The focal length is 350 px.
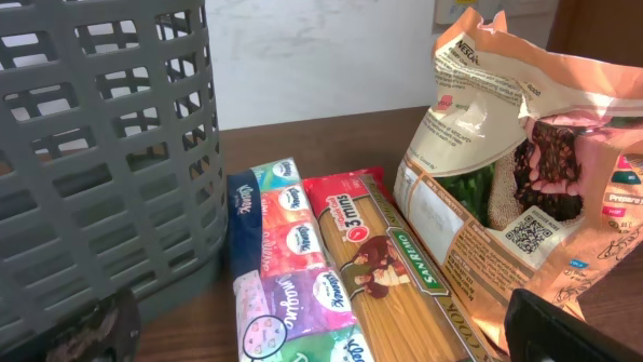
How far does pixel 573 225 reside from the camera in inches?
7.87

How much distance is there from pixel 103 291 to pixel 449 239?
24.9 centimetres

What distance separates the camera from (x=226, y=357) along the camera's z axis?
0.26 m

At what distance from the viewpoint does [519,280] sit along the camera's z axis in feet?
0.72

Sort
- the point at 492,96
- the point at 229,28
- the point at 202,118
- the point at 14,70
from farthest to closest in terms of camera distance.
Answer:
the point at 229,28 → the point at 492,96 → the point at 202,118 → the point at 14,70

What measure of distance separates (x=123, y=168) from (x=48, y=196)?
3.7 cm

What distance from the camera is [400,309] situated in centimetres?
24.4

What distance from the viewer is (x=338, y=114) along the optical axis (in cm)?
62.8

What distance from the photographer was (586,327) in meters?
0.07

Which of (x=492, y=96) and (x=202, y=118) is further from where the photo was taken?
(x=492, y=96)

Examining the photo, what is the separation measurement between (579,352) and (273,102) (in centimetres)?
57.0

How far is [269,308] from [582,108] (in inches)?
8.92

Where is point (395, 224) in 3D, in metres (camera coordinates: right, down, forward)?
(0.068, 0.040, 0.321)

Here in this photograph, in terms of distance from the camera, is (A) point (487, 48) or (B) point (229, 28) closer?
(A) point (487, 48)

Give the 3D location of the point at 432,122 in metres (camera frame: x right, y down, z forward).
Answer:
(0.097, -0.051, 0.303)

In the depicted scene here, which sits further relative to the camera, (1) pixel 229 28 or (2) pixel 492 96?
(1) pixel 229 28

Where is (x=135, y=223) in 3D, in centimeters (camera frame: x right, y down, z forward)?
(-11.9, 2.7, 22.5)

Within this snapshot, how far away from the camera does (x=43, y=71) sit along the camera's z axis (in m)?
0.15

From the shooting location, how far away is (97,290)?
23.0cm

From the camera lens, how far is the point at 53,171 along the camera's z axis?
0.582ft

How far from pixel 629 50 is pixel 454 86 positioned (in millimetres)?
416

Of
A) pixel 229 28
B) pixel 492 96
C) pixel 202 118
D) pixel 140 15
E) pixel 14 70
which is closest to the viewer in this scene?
pixel 14 70

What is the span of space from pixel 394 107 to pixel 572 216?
18.29 inches
